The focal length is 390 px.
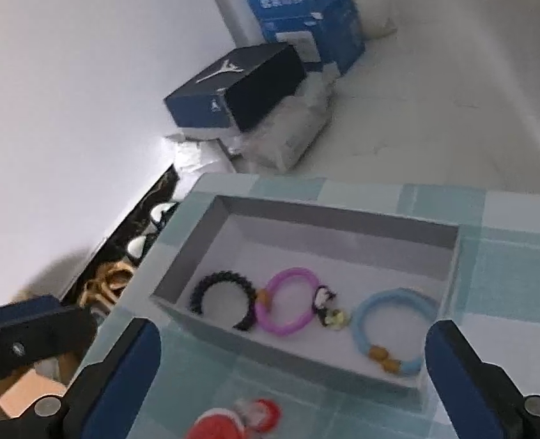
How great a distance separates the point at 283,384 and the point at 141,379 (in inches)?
6.66

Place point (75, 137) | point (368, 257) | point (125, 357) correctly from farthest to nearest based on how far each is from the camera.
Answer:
point (75, 137) > point (368, 257) > point (125, 357)

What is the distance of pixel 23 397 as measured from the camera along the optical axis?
601mm

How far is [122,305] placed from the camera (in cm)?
34.6

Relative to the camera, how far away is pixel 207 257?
29.7 centimetres

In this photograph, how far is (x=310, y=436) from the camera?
216 mm

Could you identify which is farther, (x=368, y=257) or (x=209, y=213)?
(x=209, y=213)

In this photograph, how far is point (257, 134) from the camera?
102.2 cm

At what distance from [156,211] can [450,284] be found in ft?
3.17

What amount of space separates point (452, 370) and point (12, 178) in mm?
996

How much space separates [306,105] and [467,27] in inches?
33.65

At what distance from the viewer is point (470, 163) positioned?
85.6 cm

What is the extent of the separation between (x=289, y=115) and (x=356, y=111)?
24.2cm

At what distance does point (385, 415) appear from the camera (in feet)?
0.68

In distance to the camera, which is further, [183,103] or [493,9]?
[493,9]

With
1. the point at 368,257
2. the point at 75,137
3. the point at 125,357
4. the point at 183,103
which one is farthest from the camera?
the point at 183,103

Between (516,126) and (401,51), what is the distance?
60.6 cm

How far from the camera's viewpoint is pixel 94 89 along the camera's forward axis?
36.55 inches

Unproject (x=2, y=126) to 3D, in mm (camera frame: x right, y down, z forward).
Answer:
(-638, -217, 758)

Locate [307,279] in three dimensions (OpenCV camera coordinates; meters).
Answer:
(0.027, 0.043, 0.277)

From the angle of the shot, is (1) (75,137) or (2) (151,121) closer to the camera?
(1) (75,137)

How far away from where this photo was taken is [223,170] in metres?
1.07

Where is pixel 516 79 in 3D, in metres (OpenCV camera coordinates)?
(0.763, -0.439, 0.999)
